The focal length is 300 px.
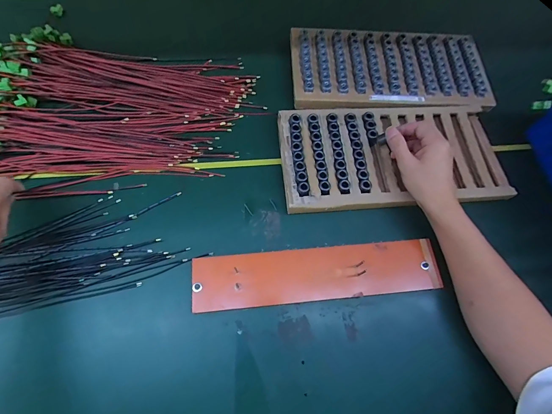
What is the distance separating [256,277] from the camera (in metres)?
0.408

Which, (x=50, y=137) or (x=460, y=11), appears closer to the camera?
(x=50, y=137)

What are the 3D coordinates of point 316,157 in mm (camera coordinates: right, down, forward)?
(63, -77, 464)

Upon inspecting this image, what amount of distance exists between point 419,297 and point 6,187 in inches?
21.58

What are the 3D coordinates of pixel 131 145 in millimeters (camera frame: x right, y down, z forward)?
(-227, -96, 471)

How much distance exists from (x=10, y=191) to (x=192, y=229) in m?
0.222

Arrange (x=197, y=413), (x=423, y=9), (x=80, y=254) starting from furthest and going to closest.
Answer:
(x=423, y=9)
(x=80, y=254)
(x=197, y=413)

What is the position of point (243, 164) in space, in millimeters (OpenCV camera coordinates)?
(-53, -69, 485)

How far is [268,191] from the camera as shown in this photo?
0.471 meters

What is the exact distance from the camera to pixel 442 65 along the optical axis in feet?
1.878

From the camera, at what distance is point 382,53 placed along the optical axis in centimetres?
56.8

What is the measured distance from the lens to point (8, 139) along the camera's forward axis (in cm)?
45.0

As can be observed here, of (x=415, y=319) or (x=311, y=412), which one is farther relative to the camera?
(x=415, y=319)

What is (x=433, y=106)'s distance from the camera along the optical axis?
0.527m

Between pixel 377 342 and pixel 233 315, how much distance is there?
199 millimetres

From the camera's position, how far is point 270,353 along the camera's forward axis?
0.384m

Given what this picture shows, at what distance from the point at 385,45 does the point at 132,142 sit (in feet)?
1.638

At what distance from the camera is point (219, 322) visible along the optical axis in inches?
15.51

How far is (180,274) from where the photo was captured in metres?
0.409

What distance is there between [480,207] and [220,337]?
1.624ft

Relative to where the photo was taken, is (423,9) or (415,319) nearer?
(415,319)

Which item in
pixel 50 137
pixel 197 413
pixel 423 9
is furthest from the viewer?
pixel 423 9

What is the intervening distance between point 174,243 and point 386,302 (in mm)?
310
